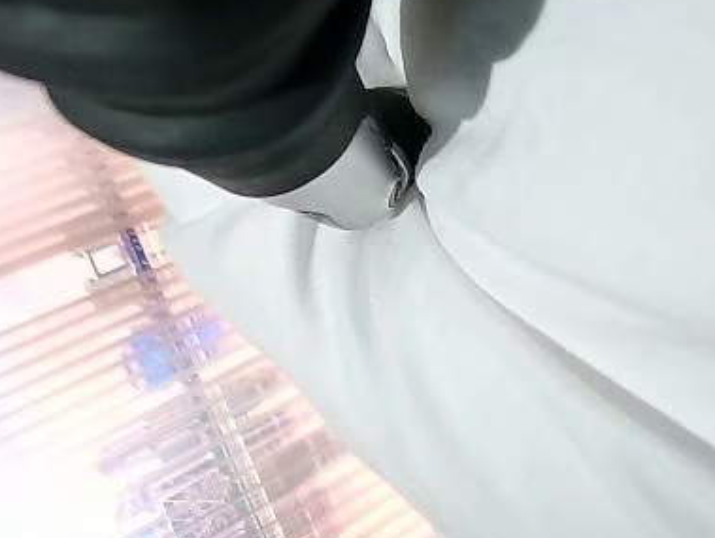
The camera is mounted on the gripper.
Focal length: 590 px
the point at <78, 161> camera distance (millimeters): 1065
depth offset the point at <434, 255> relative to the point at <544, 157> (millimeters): 24
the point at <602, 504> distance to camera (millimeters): 98
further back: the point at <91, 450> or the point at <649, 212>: point at <91, 450>
